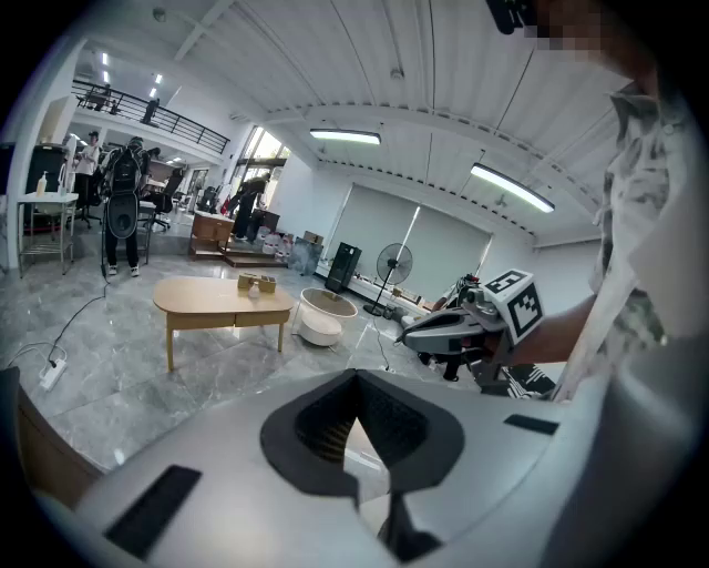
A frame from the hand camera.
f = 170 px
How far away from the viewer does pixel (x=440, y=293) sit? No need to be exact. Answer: The depth of pixel (x=440, y=293) is 3.6 m.
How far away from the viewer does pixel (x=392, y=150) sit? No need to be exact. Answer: The depth of pixel (x=392, y=150) is 2.4 m.
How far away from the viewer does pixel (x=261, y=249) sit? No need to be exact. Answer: The depth of pixel (x=261, y=249) is 3.7 m.
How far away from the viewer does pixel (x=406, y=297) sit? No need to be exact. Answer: The depth of pixel (x=406, y=297) is 3.8 m.
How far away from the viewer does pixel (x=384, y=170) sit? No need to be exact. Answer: The depth of pixel (x=384, y=170) is 3.4 m.
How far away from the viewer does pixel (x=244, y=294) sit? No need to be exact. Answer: The depth of pixel (x=244, y=294) is 1.1 m.
